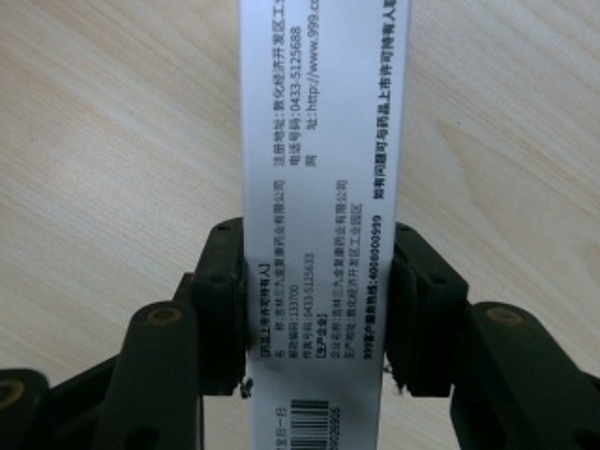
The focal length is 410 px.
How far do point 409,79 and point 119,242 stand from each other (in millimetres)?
136

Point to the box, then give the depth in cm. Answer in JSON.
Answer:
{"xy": [325, 169], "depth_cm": 7.5}

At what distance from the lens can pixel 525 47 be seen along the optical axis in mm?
159

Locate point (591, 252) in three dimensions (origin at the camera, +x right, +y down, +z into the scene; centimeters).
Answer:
(12.6, 1.2, 18.4)

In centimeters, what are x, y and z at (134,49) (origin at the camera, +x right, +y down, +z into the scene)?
(-6.3, -6.7, 15.0)

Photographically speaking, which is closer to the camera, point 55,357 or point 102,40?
point 102,40

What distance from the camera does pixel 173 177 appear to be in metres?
0.16

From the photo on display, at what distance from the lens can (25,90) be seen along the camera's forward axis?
151 mm

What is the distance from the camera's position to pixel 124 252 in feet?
0.56

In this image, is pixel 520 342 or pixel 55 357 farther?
pixel 55 357

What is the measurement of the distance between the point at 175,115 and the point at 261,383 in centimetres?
11.3

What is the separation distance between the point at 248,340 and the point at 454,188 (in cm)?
12.2

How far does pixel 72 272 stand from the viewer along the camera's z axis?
0.17 metres

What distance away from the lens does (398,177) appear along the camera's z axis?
76 millimetres

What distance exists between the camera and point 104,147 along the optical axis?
6.26 inches

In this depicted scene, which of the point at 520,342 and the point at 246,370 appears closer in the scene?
the point at 520,342

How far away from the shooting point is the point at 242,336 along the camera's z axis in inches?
3.09

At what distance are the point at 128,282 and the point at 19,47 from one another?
10.2 cm
